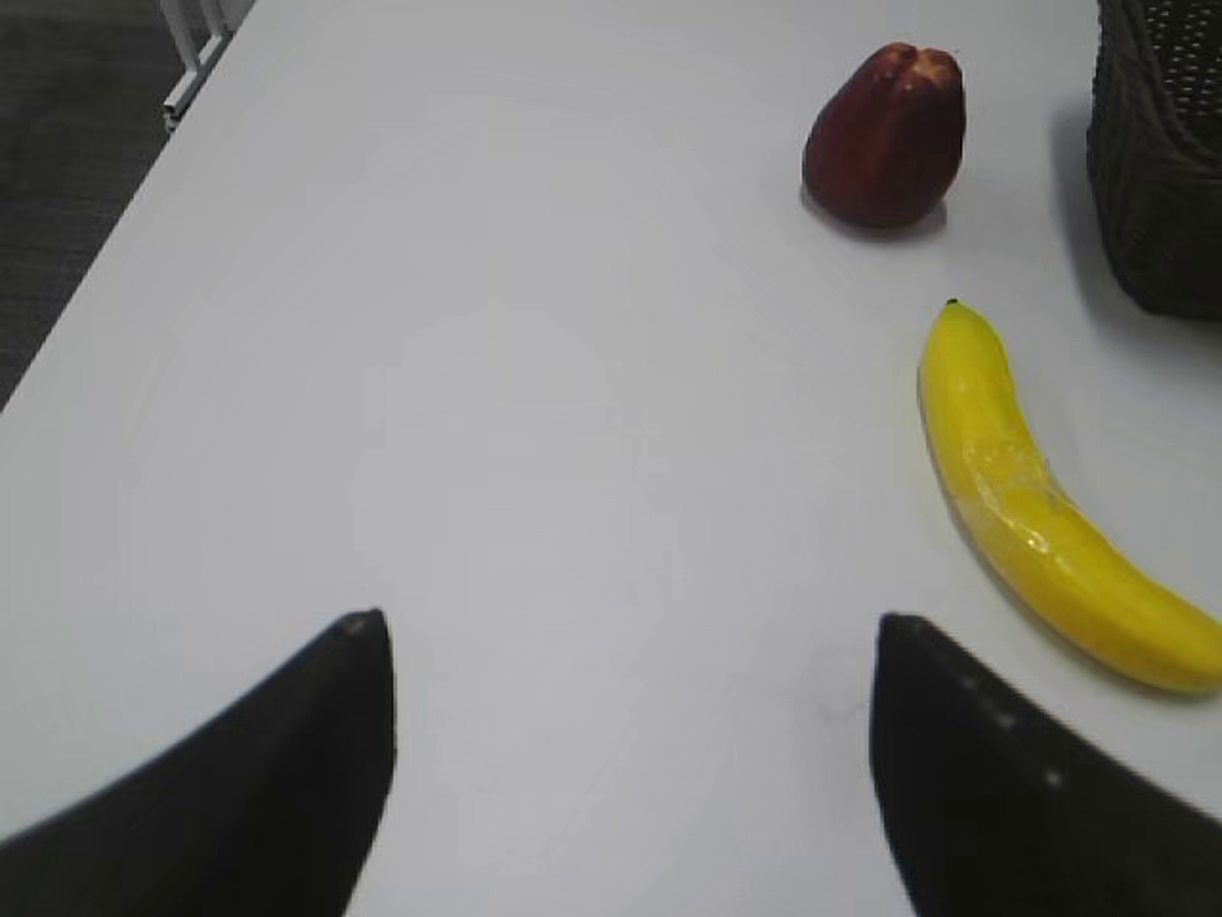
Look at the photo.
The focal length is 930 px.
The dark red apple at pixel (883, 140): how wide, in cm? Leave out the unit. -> 7.1
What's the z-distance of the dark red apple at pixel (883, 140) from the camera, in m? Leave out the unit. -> 0.449
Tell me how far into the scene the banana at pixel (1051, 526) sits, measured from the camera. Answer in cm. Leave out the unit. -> 36.8
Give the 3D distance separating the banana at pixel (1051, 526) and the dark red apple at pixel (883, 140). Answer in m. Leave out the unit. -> 0.198
